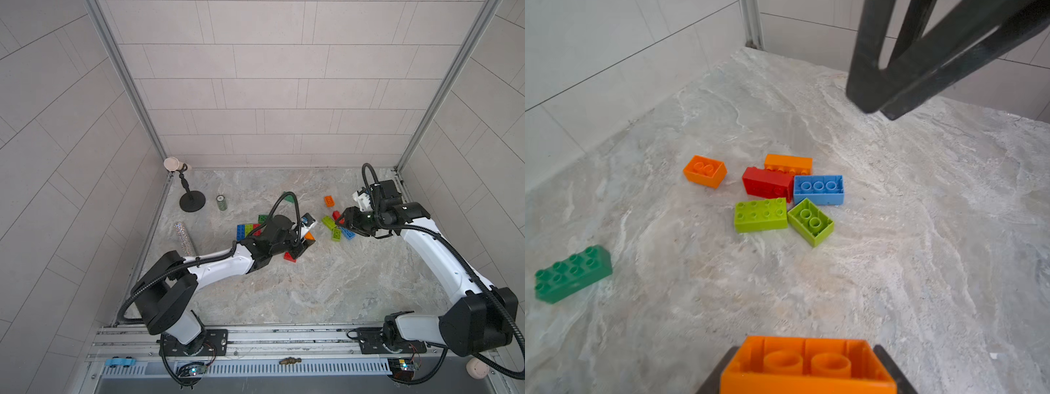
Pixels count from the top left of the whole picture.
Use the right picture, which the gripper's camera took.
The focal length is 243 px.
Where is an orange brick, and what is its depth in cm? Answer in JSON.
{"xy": [807, 387], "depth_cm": 6.4}
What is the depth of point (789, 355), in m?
0.08
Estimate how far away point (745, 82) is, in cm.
48.0
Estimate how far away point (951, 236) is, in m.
0.28
